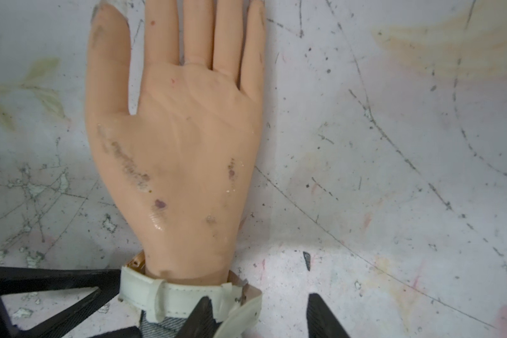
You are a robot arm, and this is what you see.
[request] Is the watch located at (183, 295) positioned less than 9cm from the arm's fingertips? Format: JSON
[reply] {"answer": true}
